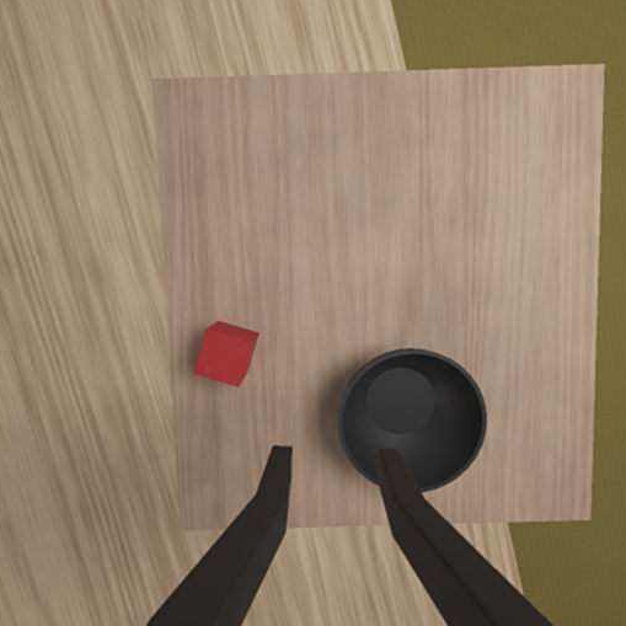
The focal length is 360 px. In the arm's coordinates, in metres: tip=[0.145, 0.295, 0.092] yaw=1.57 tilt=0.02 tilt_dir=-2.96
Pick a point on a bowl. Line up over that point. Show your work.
Bowl: at (413, 416)
Going straight down, the gripper lands at: (326, 361)
Offset right in the picture: about 0.068 m
Offset up in the picture: about -0.040 m
Picture right, in the arm's axes = (cos(yaw), sin(yaw)) = (cos(1.57), sin(1.57)) = (0.001, 1.000)
Picture up, in the arm's axes = (-sin(yaw), cos(yaw)) = (-1.000, 0.001)
Move = offset right * picture right + offset up * picture up = 0.068 * (0.001, 1.000) + (-0.040) * (-1.000, 0.001) = (0.040, 0.068) m
New position = tip + move = (0.145, 0.295) + (0.040, 0.068) = (0.185, 0.363) m
Length of the move = sqrt(0.040^2 + 0.068^2) = 0.079 m
Lined up before the move (within 0.02 m)? 0.079 >= 0.02, so no
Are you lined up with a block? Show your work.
Block: at (225, 353)
Going straight down, the gripper lands at: (326, 361)
Offset right in the picture: about -0.069 m
Offset up in the picture: about 0.013 m
Picture right, in the arm's axes = (cos(yaw), sin(yaw)) = (cos(1.57), sin(1.57)) = (0.001, 1.000)
Picture up, in the arm's axes = (-sin(yaw), cos(yaw)) = (-1.000, 0.001)
Move = offset right * picture right + offset up * picture up = -0.069 * (0.001, 1.000) + 0.013 * (-1.000, 0.001) = (-0.013, -0.069) m
New position = tip + move = (0.145, 0.295) + (-0.013, -0.069) = (0.132, 0.226) m
Length of the move = sqrt((-0.013)^2 + (-0.069)^2) = 0.070 m
Lined up (within 0.02 m)? 0.070 >= 0.02, so no
